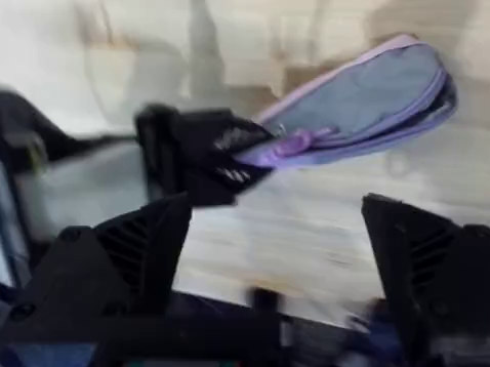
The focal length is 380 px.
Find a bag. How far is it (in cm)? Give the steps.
Position in the image: (383, 98)
Edges: (254, 166), (443, 67)
Size in pixels = sqrt((443 - 254)^2 + (166 - 67)^2) = 213 px
Actual size ≈ 17.7 cm
Distance from the camera = focal length * actual size / size in pixels = 380 * 17.7 / 213 = 31.6 cm
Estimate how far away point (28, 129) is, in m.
0.225
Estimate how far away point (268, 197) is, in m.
0.466
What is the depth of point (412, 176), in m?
0.412
